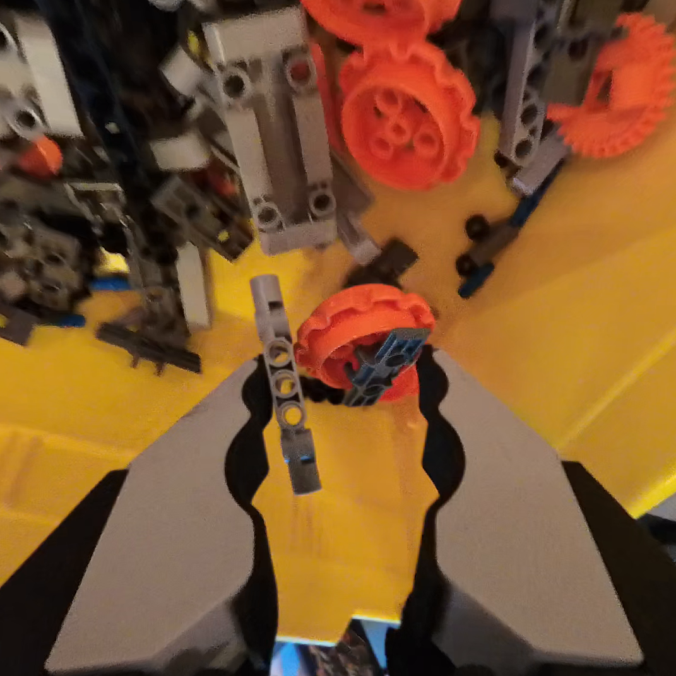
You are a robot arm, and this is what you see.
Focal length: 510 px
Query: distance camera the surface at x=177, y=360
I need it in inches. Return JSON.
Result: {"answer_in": 7.5}
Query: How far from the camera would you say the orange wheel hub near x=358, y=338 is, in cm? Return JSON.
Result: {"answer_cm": 14.1}
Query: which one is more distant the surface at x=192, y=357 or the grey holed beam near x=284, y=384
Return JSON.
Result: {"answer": "surface at x=192, y=357"}
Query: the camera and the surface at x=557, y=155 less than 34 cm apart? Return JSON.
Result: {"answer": true}
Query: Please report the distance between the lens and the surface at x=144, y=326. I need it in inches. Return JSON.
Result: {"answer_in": 7.4}
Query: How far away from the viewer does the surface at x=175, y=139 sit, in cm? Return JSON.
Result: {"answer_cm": 13.8}
